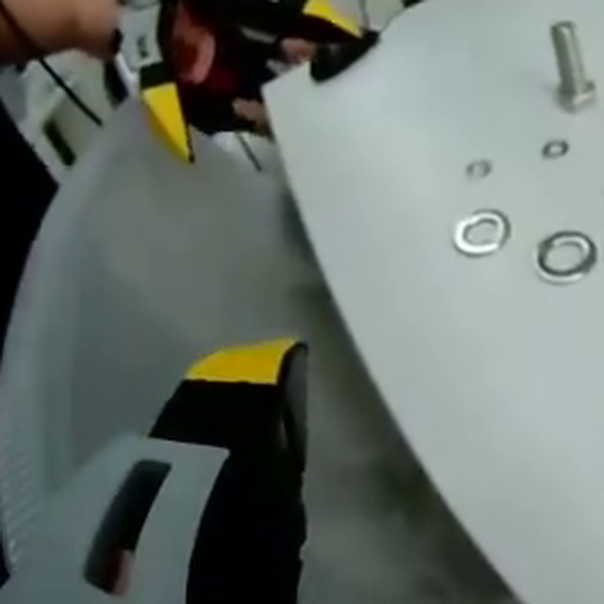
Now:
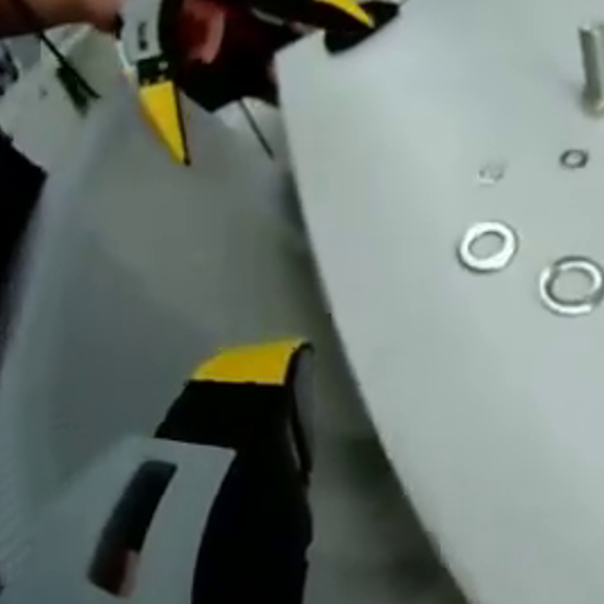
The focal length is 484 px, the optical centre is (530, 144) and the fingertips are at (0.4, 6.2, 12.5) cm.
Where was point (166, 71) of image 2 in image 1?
[168, 77]
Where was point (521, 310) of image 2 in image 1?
[515, 284]
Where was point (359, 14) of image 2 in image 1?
[348, 27]
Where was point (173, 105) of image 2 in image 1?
[177, 106]
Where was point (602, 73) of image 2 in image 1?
[576, 71]
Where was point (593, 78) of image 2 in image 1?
[568, 76]
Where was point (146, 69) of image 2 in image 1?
[148, 75]
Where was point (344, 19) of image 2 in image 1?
[332, 32]
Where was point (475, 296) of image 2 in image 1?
[472, 278]
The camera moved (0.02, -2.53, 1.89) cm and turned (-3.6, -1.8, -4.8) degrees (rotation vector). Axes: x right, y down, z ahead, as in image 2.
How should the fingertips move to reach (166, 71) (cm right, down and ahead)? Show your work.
Same point in image 1: (168, 77)
Lens distortion: too large to triangulate
Estimated depth ≈ 21.2 cm
Right of the camera ≈ -20.3 cm
Down from the camera ≈ -4.1 cm
From the fingertips = (right, down, depth) - fingertips = (-20.3, -4.1, 21.2) - (0.4, 6.2, 12.5) = (-20.7, -10.3, 8.7) cm
If I closed now, would that point be between the fingertips? no
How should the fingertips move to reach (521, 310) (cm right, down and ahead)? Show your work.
Same point in image 1: (515, 284)
Lens distortion: small
With the camera's turn undone = (515, 284) rotated by (3.6, 1.8, 4.8) degrees = (520, 250)
Shift in y = 250 - 310 = -60 px
Pixels from centre = 250 - 144 = 106 px
Depth = (focal length · move down - pixels from centre · move ahead) / shift = (484 · (-2.53) - 106 · 1.89) / (-60) = (-1224.52 - 200.34) / (-60) = -1424.86 / (-60) = 23.7 cm
Right of the camera ≈ -0.5 cm
Down from the camera ≈ 8.5 cm
From the fingertips = (right, down, depth) - fingertips = (-0.5, 8.5, 23.7) - (0.4, 6.2, 12.5) = (-0.9, 2.3, 11.2) cm
If I closed now, would that point be between the fingertips? no
